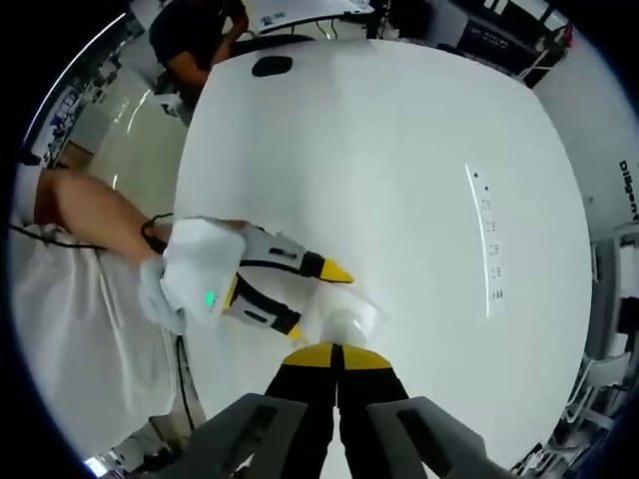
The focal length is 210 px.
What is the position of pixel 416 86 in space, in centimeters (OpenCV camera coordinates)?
(19.8, -37.2, 34.9)

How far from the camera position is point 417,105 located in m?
0.342

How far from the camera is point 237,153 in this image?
33.5cm

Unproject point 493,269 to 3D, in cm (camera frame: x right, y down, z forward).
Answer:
(30.3, 4.0, 30.5)

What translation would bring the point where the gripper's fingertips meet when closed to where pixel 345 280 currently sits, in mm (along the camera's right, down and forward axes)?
(6, -19, 106)

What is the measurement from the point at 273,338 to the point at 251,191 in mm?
242

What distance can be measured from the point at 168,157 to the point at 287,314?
0.818m

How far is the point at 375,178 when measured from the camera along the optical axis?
0.325 m

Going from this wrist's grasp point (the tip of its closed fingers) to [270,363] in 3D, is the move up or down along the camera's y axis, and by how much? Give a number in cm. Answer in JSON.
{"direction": "down", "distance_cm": 13.2}

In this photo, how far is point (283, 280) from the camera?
309 millimetres

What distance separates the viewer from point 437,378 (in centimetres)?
28.7

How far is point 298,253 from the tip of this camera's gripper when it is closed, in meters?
0.102

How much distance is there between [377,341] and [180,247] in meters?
0.290

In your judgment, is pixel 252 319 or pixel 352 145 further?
pixel 352 145

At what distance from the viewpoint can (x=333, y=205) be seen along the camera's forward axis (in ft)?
1.053

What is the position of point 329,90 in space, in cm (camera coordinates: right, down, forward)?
(-0.1, -32.6, 34.7)

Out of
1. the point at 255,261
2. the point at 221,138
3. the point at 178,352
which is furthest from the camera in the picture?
the point at 221,138

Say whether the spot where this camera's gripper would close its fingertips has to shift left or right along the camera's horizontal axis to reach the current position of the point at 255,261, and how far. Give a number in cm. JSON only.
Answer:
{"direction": "left", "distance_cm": 8.2}

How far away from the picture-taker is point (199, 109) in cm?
35.3

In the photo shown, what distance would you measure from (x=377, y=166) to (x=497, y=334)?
39.7 cm

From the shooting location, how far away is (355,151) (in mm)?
330

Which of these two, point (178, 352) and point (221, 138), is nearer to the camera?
point (178, 352)

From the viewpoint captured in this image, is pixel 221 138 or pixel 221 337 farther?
pixel 221 138

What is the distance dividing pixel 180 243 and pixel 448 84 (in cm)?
62.6

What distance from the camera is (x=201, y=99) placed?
0.357 m

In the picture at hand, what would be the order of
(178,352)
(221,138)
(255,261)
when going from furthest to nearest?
(221,138)
(178,352)
(255,261)

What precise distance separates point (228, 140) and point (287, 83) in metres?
0.184
